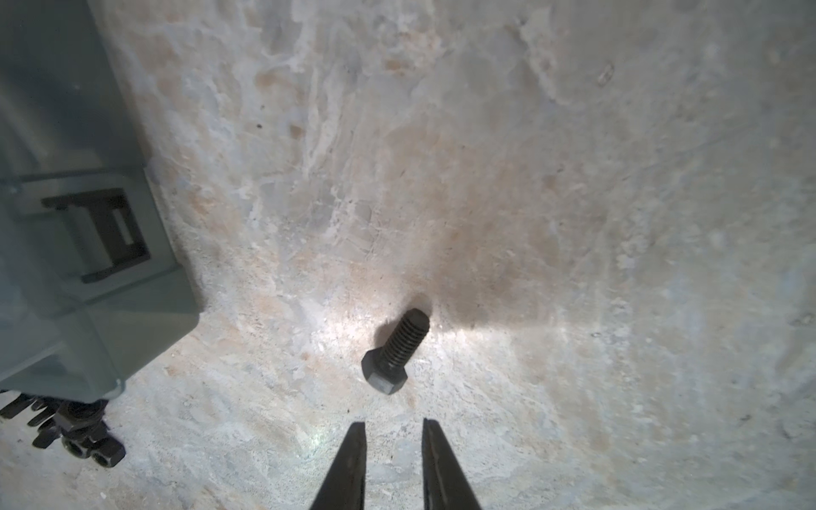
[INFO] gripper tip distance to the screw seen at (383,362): 27mm.
